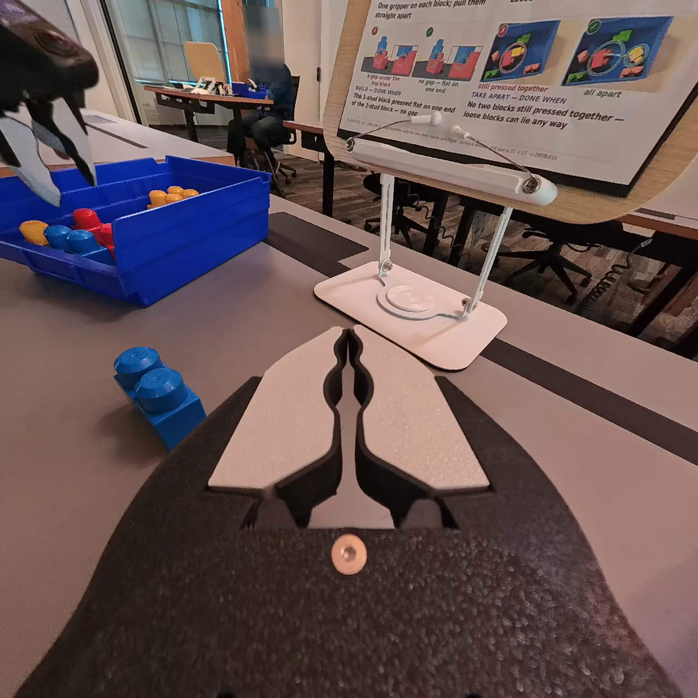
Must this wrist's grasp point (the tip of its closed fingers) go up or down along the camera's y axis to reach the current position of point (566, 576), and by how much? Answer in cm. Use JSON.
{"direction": "down", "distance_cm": 4.8}

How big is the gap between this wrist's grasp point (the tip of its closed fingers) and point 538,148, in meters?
0.22

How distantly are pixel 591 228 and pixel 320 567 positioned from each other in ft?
5.51

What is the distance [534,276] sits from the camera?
2.20 m

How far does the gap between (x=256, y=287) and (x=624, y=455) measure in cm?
42.5

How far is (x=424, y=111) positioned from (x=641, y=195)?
0.623 feet

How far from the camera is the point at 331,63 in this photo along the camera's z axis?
4.13 meters

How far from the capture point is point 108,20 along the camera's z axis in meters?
3.62

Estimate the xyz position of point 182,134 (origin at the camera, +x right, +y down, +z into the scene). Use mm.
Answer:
(-2793, -3591, 4907)

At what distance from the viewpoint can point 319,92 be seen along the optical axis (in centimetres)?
440.9

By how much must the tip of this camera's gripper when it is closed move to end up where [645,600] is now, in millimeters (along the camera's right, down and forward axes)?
(172, 155, 26)

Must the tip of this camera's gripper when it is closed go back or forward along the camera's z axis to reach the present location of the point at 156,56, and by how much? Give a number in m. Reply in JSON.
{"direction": "forward", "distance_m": 4.714}

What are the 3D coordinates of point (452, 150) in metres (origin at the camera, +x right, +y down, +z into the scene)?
(0.093, -0.178, 0.263)

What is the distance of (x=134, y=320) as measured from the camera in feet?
1.07

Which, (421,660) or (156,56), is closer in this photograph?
(421,660)

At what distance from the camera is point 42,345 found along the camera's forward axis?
0.28m

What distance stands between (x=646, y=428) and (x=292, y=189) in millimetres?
3975

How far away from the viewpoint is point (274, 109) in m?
3.19

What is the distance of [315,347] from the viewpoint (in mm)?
110

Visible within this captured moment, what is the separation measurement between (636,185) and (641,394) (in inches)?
8.55

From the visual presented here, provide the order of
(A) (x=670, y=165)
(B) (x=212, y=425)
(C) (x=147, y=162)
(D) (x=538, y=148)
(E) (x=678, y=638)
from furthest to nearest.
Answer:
1. (C) (x=147, y=162)
2. (D) (x=538, y=148)
3. (A) (x=670, y=165)
4. (E) (x=678, y=638)
5. (B) (x=212, y=425)

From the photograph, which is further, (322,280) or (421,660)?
(322,280)

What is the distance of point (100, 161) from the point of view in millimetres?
606

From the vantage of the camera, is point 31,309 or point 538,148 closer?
point 538,148

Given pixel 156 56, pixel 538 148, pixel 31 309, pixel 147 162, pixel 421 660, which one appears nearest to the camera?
pixel 421 660

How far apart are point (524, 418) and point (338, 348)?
0.23 meters

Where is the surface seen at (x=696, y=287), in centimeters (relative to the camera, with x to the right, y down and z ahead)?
(218.5, -39.0, 184.0)
